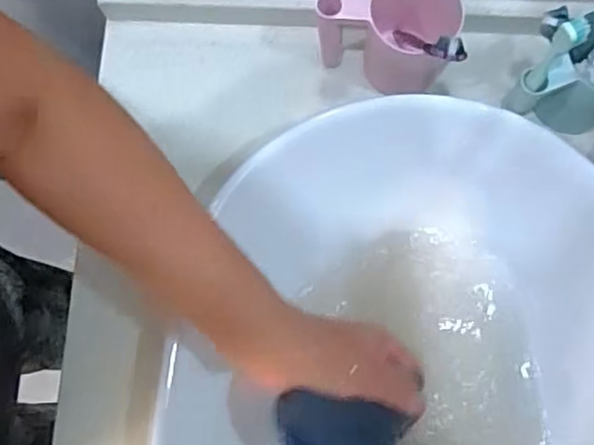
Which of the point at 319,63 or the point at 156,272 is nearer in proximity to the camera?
the point at 156,272

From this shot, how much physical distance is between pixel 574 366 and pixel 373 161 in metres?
0.24

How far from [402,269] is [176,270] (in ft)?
0.85

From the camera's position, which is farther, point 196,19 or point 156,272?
point 196,19

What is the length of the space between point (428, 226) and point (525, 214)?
3.30 inches

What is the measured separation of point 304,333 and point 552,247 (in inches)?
9.91

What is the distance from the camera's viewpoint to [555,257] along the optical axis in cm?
53.0

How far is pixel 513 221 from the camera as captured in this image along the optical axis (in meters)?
0.53

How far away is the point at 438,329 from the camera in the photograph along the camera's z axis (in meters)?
0.58

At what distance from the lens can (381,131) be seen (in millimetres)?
517

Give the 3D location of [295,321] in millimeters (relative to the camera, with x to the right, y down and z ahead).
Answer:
(-1, 61, 396)

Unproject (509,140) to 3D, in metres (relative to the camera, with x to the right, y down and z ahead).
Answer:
(0.172, -0.067, 0.503)

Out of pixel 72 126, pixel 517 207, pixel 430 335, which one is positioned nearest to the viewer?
pixel 72 126

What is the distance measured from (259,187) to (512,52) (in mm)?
280

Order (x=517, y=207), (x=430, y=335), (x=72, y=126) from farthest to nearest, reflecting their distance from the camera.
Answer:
1. (x=430, y=335)
2. (x=517, y=207)
3. (x=72, y=126)

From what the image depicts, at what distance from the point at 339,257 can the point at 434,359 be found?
128mm

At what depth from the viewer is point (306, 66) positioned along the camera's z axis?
59.5 centimetres

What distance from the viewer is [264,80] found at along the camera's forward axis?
0.59 m

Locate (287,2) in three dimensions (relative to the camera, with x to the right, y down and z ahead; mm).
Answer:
(-9, -201, 571)

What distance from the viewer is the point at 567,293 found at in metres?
0.53

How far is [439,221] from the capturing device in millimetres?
553

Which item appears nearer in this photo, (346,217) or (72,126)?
(72,126)

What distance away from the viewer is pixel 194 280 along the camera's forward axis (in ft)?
1.25
